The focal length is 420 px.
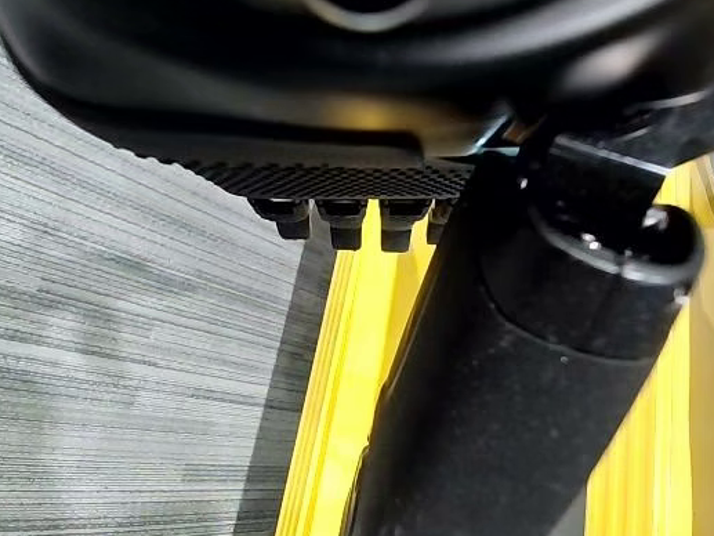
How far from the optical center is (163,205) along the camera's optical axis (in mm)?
626

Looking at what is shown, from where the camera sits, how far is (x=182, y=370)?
0.62m

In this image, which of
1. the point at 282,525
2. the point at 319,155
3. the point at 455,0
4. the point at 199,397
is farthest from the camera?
the point at 199,397

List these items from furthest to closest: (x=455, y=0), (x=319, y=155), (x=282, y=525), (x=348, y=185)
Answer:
(x=282, y=525) > (x=348, y=185) > (x=319, y=155) > (x=455, y=0)

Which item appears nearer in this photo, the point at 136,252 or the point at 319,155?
the point at 319,155

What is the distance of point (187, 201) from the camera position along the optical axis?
64.8 centimetres

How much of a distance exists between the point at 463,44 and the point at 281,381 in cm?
72.2

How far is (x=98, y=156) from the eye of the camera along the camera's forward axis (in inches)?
22.84

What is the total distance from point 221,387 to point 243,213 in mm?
278

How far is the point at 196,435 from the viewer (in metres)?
0.63

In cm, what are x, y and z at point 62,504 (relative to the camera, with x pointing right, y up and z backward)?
(-35.2, -28.4, -52.2)

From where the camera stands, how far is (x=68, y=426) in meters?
0.53

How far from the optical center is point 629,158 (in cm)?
5.0

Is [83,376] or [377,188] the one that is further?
[83,376]

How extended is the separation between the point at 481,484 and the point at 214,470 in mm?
674

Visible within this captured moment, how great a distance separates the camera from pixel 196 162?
7.2 cm

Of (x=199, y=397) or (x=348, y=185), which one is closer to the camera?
(x=348, y=185)

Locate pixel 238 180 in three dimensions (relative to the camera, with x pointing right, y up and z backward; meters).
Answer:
(-0.024, 0.018, -0.086)

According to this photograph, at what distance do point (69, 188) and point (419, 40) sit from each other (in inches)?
24.95

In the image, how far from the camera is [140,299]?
59.5 cm

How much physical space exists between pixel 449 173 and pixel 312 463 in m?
0.53

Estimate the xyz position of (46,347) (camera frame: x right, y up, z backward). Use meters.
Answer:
(-0.371, -0.095, -0.526)

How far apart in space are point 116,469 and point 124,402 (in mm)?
83
